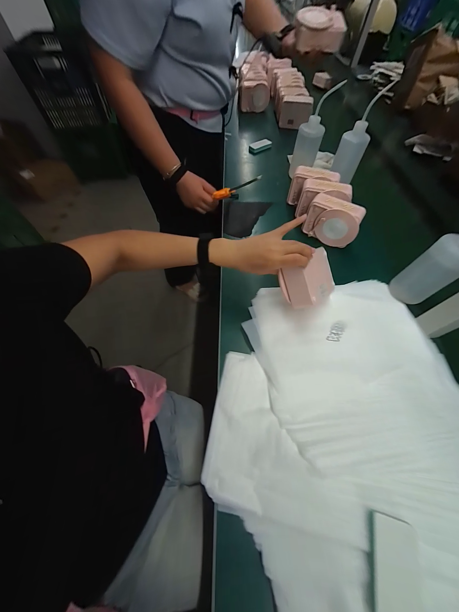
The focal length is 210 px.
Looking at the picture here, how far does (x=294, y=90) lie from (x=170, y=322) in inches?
44.21

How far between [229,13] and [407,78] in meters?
1.10

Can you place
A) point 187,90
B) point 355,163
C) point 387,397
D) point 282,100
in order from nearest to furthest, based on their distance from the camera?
point 387,397, point 187,90, point 355,163, point 282,100

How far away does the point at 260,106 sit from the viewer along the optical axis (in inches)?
39.65

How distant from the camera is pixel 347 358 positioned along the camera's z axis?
0.40m

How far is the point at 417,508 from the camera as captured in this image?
0.824ft

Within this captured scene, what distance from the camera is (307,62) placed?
1.25 meters

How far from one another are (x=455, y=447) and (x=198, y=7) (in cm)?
89.6

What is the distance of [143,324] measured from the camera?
0.91 metres

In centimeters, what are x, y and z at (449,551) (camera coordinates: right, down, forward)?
(23.6, 26.3, 22.9)

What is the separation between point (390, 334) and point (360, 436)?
22.2cm

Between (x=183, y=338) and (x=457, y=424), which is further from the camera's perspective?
(x=183, y=338)

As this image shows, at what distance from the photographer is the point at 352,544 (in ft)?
0.80

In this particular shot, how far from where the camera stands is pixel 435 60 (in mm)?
927

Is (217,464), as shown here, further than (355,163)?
No

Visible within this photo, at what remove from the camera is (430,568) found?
227 mm

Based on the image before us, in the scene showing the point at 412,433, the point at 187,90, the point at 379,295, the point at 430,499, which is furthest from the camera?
the point at 187,90

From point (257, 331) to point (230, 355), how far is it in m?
0.07

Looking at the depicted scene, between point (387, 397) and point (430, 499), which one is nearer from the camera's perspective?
point (430, 499)

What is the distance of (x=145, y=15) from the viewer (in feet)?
1.36

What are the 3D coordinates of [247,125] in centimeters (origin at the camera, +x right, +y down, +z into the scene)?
(8.8, -85.5, 101.2)

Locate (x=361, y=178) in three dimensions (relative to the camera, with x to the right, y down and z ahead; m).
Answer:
(0.686, -0.665, 1.110)

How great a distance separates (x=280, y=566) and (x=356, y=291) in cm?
47.8
